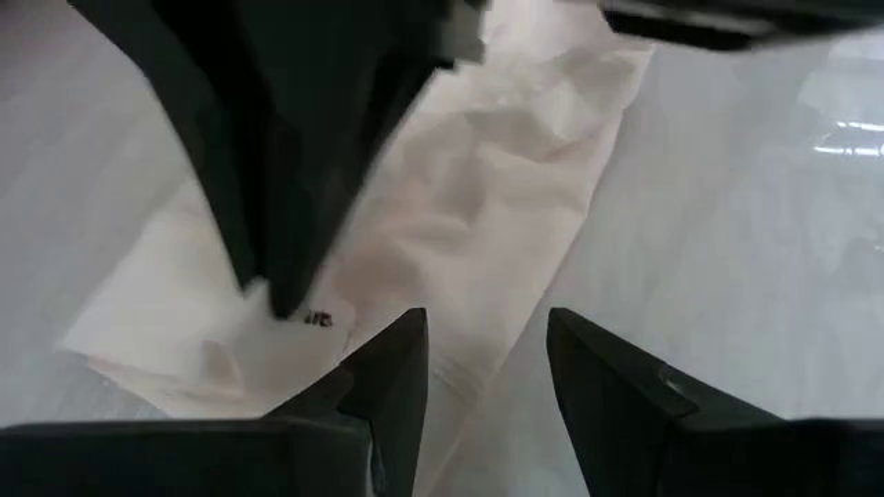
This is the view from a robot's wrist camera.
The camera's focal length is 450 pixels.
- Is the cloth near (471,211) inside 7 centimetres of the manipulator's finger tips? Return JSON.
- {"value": true}
